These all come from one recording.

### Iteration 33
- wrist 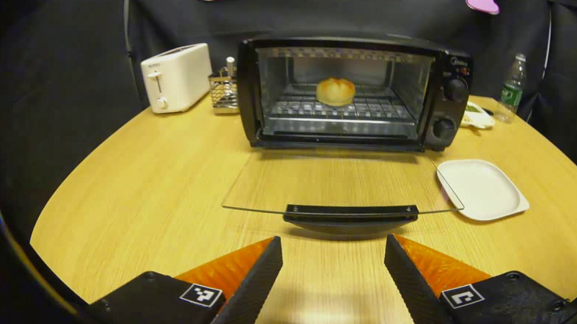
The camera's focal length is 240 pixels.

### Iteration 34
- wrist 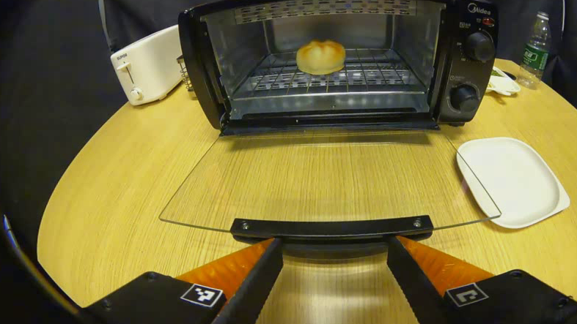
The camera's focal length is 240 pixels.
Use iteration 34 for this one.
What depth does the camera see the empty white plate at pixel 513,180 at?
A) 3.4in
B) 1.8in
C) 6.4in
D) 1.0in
C

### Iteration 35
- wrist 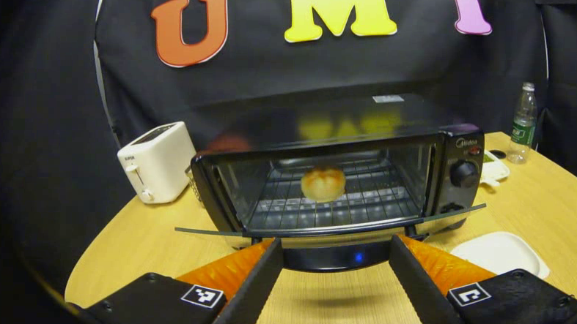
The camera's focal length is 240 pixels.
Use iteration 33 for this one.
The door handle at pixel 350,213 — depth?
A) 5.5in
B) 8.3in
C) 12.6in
B
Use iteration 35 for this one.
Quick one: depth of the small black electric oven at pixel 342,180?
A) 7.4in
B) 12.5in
B
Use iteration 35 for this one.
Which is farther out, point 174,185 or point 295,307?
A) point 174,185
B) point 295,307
A
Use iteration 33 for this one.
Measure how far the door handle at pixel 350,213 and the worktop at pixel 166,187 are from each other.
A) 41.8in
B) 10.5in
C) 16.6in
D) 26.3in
B
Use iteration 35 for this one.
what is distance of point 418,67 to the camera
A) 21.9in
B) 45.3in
A
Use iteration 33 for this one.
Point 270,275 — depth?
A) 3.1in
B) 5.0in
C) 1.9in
B
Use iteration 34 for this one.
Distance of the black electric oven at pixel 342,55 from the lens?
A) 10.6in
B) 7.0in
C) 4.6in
A
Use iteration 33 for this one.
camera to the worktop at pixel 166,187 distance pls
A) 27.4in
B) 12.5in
B
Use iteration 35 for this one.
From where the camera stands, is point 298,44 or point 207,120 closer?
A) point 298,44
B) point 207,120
A
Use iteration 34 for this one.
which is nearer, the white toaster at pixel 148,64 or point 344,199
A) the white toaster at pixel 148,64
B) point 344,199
B
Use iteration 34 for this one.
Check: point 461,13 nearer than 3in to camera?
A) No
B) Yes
A
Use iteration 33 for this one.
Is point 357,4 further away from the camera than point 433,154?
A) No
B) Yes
B
